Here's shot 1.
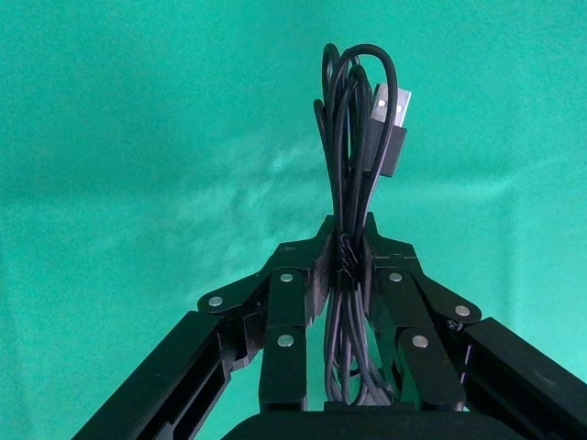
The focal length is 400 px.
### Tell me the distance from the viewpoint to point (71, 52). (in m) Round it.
0.23

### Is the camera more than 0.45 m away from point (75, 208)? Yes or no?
no

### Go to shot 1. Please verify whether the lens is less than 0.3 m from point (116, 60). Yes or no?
yes

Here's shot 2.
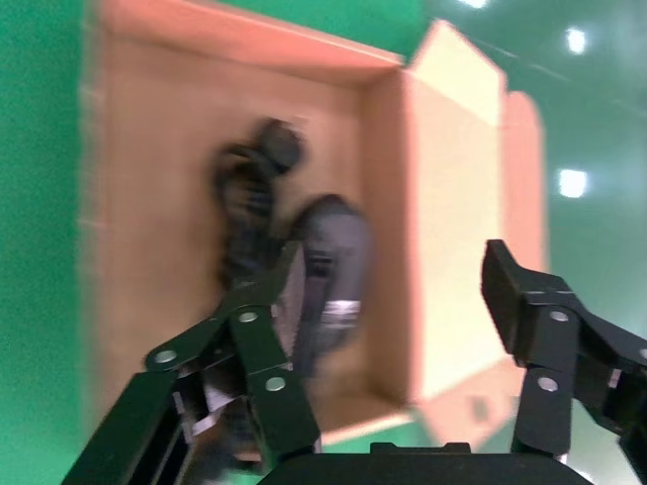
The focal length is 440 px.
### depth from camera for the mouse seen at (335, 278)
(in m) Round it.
0.26

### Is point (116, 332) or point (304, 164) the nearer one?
point (116, 332)

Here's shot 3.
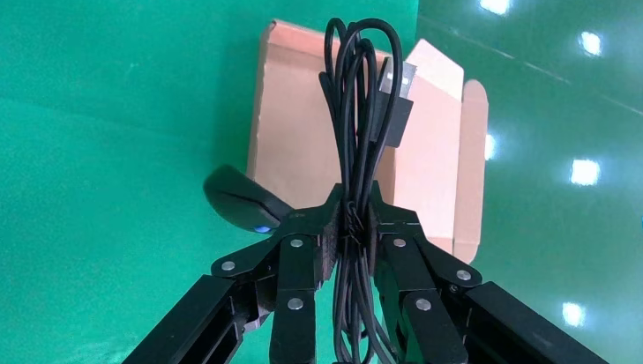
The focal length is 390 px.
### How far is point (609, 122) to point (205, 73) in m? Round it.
0.83

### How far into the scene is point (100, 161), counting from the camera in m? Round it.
0.40

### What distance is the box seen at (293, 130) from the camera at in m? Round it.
0.49

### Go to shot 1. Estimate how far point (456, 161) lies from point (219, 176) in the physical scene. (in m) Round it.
0.15

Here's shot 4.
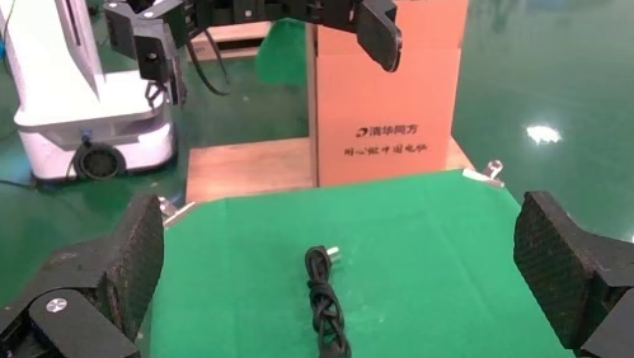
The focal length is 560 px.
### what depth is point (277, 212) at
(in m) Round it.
0.92

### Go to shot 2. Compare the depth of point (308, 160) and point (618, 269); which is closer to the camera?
point (308, 160)

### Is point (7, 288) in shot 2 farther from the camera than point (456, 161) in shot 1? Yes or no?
no

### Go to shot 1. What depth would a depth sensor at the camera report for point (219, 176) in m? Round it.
0.25

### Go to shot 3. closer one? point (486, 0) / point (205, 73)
point (205, 73)

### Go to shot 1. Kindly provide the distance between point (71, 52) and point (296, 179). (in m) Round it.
0.14

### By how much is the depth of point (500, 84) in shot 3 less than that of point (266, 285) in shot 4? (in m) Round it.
0.12

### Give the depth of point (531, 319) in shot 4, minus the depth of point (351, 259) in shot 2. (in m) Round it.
0.45

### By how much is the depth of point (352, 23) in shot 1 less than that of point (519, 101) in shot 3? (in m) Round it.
0.44

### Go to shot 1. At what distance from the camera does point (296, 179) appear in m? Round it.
0.25

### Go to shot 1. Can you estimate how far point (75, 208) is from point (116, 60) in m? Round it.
0.09

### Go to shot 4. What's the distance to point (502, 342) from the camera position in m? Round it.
0.69

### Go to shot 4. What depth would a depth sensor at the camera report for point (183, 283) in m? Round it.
0.79

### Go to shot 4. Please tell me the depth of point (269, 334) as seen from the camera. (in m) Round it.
0.71

